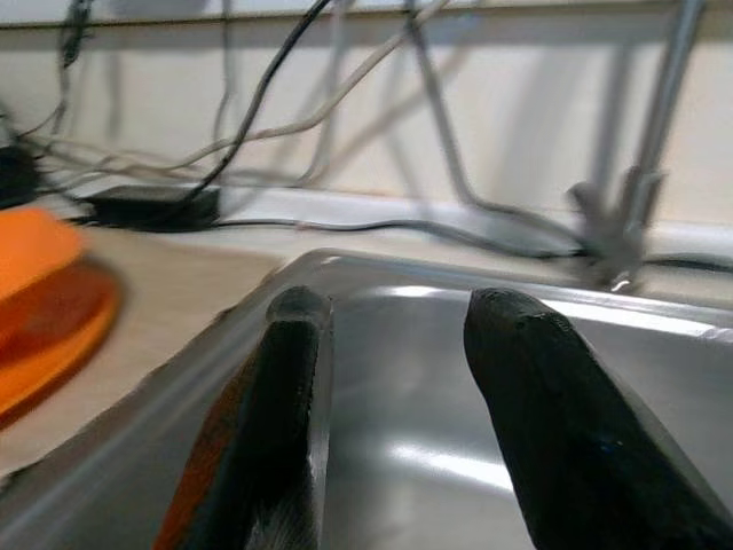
| camera range gap the point at 192,194 over the point at 324,68 | 0.096 metres |
| distant one of the point at 81,63, the point at 396,356 | the point at 81,63 |
| the point at 56,124 observed depth | 0.540 metres |
